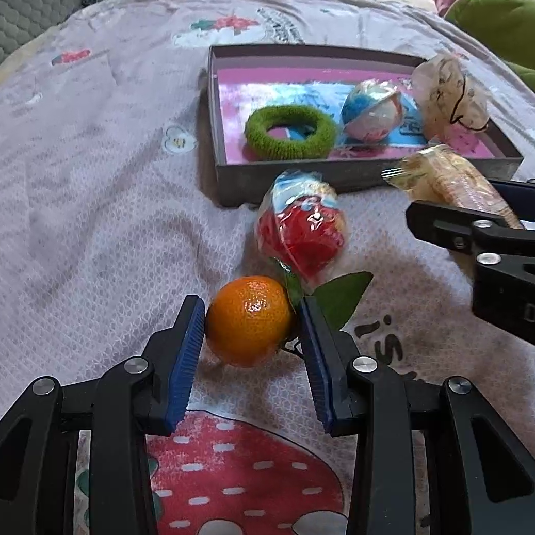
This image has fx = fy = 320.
width of the small orange: 0.030 m
the toy egg at (372, 109) camera depth: 0.230 m
